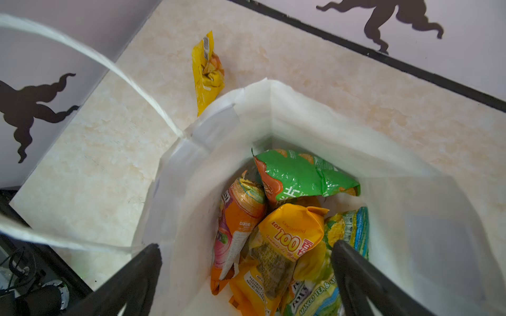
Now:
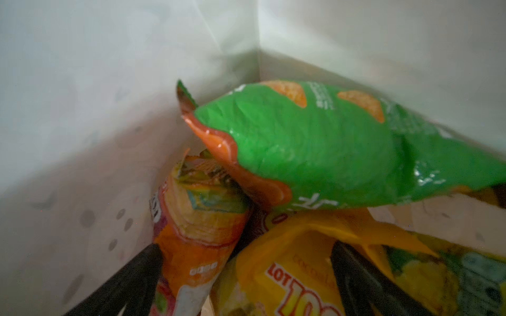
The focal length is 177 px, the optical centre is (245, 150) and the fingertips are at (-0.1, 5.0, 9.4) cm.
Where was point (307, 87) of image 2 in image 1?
[288, 151]
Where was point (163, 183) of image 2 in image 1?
[231, 186]
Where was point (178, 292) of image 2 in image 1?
[233, 234]
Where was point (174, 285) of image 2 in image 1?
[232, 230]
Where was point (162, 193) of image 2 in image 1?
[231, 189]
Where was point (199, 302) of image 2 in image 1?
[242, 240]
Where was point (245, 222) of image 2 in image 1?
[262, 210]
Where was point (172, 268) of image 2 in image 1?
[232, 221]
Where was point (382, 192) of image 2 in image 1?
[315, 189]
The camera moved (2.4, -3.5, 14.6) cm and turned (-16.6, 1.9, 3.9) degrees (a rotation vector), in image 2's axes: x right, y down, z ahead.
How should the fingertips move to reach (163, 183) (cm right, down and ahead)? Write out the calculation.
Match in image 1: (231, 186)
Lens distortion: small
Without the rotation = (231, 186) rotated by (16.6, -1.9, -3.9) degrees = (226, 135)
Shift in x = 226 - 163 = 63 px
Pixels from centre = 226 - 245 = -19 px
Depth = (focal length * move right - pixels from centre * move ahead) / shift = (177 * 2.4 - (-19) * 14.6) / 63 = (424.8 - (-277.4)) / 63 = 702.2 / 63 = 11.1 cm
Right of the camera = (x - centre x) * depth / focal length = (163 - 245) * 11.1 / 177 = -5.1 cm
Down from the camera = (y - centre y) * depth / focal length = (183 - 150) * 11.1 / 177 = 2.1 cm
From the fingertips = (right, down, depth) - fingertips = (-5.1, 2.1, 11.1) - (-0.1, 5.0, 9.4) = (-5.0, -2.9, 1.7) cm
Would the fingertips close on that exact spot? no
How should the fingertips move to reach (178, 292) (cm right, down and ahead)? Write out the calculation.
Match in image 1: (233, 234)
Lens distortion: small
Without the rotation = (233, 234) rotated by (16.6, -1.9, -3.9) degrees = (232, 178)
Shift in y = 178 - 292 = -114 px
Pixels from centre = 178 - 150 = 28 px
Depth = (focal length * move down - pixels from centre * move ahead) / shift = (177 * (-3.5) - 28 * 14.6) / (-114) = (-619.5 - 408.8) / (-114) = -1028.3 / (-114) = 9.0 cm
Right of the camera: about -3.5 cm
Down from the camera: about 6.8 cm
From the fingertips = (right, down, depth) - fingertips = (-3.5, 6.8, 9.0) - (-0.1, 5.0, 9.4) = (-3.4, 1.8, -0.4) cm
Would the fingertips close on that exact spot? maybe
